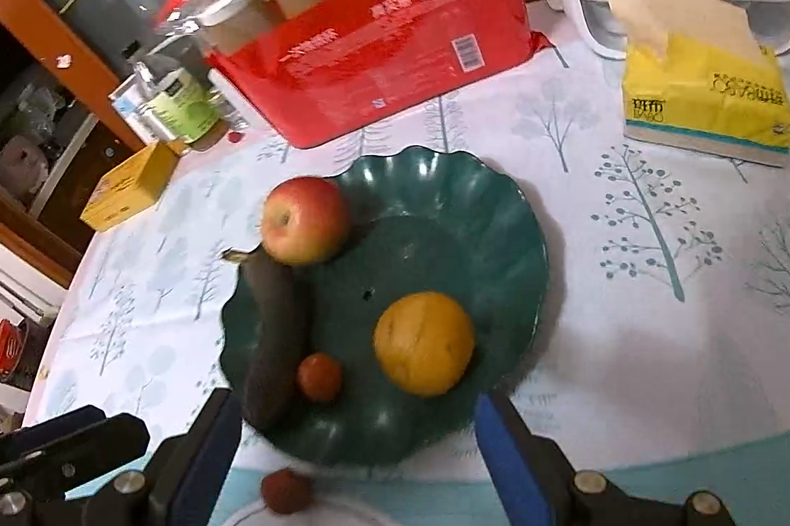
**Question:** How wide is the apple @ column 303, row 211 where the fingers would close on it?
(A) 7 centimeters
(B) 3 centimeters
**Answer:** A

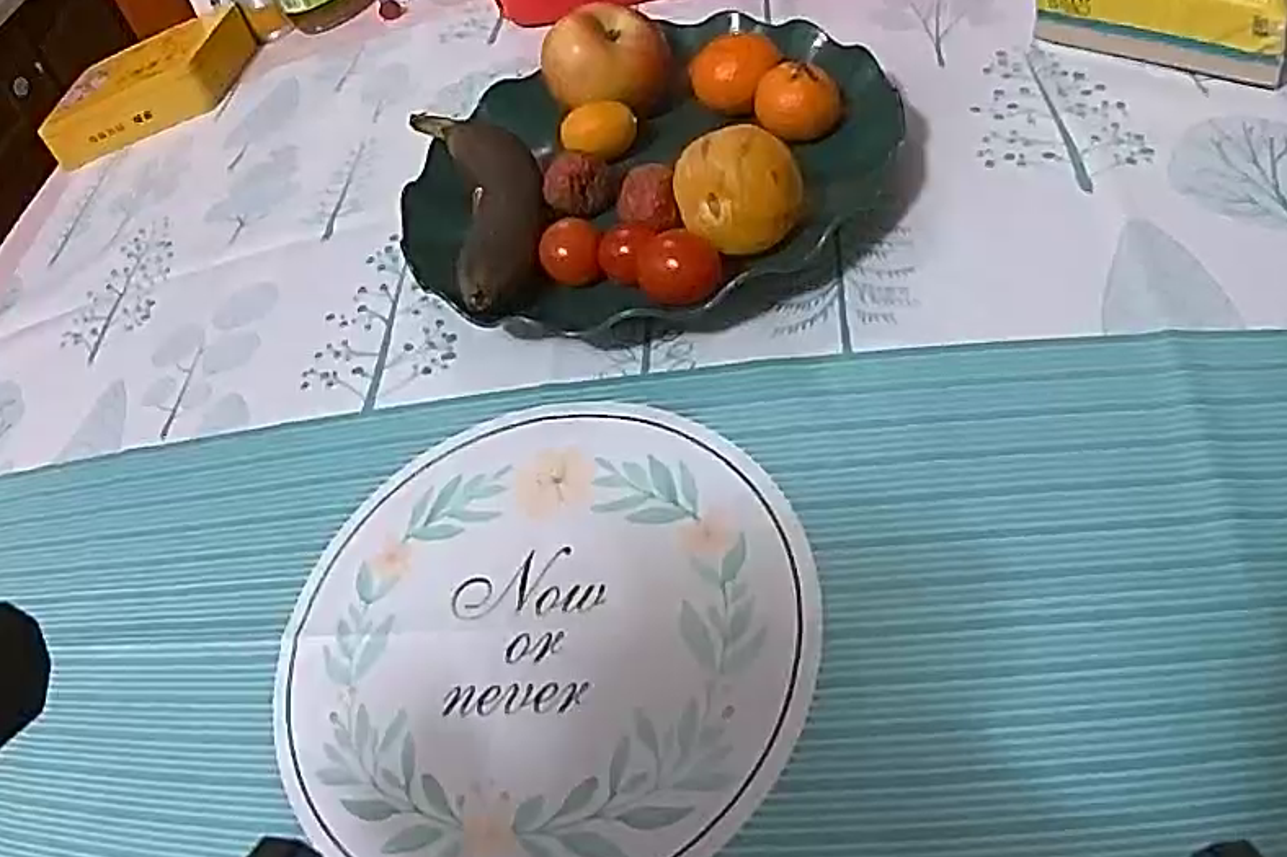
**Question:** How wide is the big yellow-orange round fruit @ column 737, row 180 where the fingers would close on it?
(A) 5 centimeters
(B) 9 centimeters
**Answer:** A

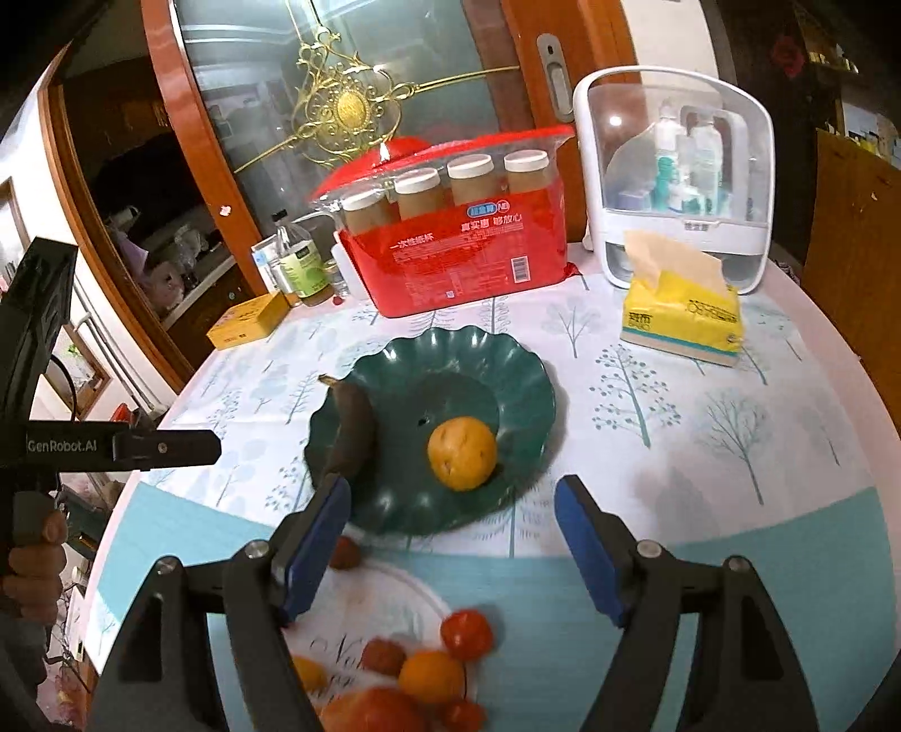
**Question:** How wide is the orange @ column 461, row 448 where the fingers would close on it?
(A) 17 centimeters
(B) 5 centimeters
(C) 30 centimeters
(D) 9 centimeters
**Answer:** B

